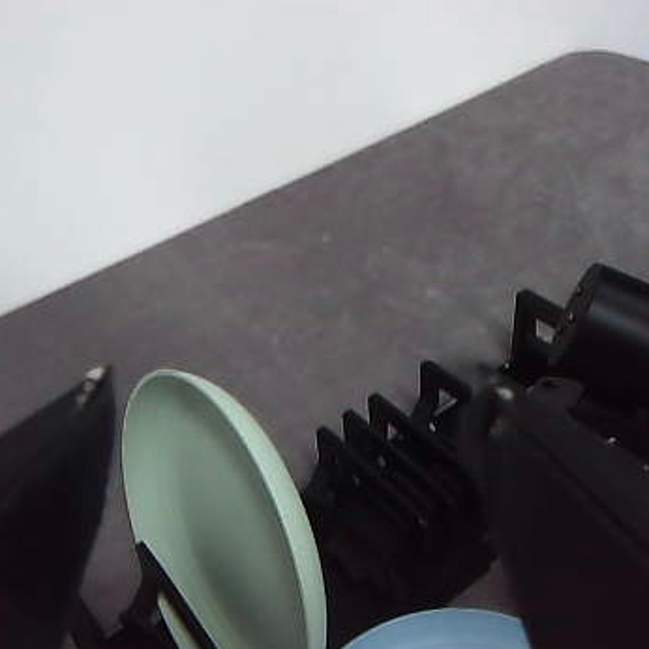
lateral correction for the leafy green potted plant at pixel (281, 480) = No leafy green potted plant in view
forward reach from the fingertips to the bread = No bread in view
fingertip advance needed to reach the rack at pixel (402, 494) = 32.5 centimeters
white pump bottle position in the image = Not found
